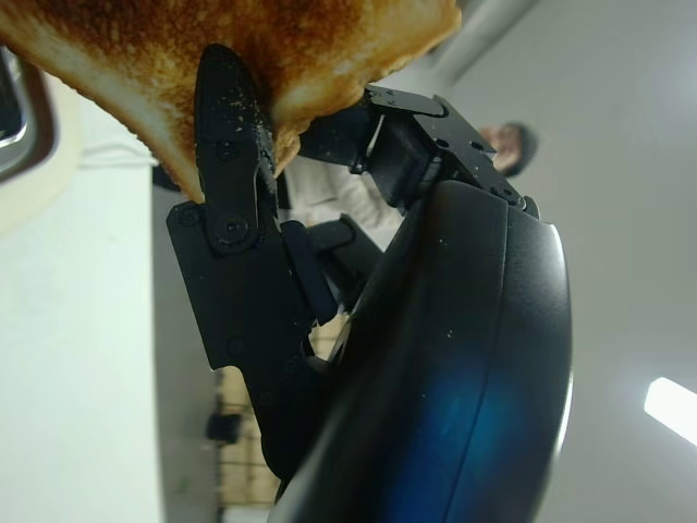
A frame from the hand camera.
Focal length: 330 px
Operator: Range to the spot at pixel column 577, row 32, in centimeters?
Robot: About 249.0 cm.
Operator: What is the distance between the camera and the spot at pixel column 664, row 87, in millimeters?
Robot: Maybe 1988 mm.
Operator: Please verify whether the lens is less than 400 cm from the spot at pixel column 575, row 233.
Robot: yes
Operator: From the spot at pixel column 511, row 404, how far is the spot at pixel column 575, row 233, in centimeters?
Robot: Around 298.5 cm, point to point.
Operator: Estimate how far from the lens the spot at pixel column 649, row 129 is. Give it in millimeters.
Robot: Looks like 2060 mm.
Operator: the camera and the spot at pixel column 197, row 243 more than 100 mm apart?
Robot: no
